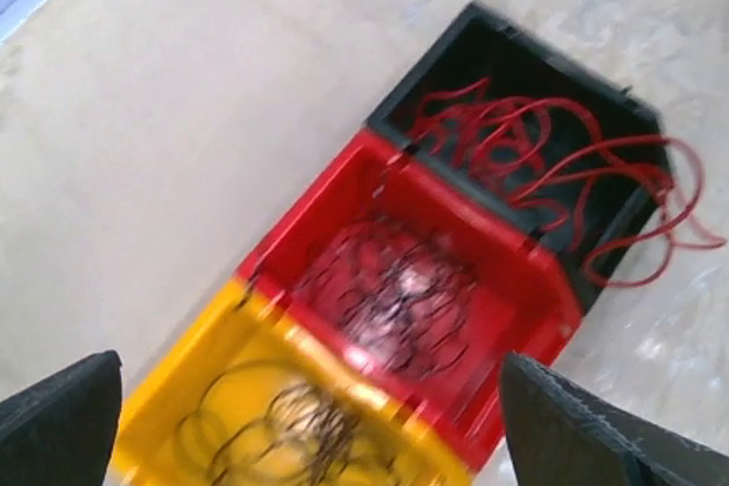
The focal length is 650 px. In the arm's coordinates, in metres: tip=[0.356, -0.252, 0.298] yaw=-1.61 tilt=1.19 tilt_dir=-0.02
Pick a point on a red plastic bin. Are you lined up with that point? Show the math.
Red plastic bin: pixel (516, 305)
Going straight down, the gripper lands at: (341, 444)
Error right in the image ≈ 0.116 m
Error up in the image ≈ 0.088 m
Image right, in the arm's axes = (cos(yaw), sin(yaw)) = (cos(-1.61), sin(-1.61)) = (-0.039, -0.999)
Image up, in the arm's axes = (-sin(yaw), cos(yaw)) = (0.999, -0.039)
Move = error right × image right + error up × image up = 0.116 × (-0.039, -0.999) + 0.088 × (0.999, -0.039) = (0.083, -0.119) m
Goal = tip + move = (0.356, -0.252) + (0.083, -0.119) = (0.439, -0.371) m
Length of the move = √(0.083² + (-0.119)²) = 0.145 m
Lined up (within 0.02 m)? 0.145 ≥ 0.02, so no
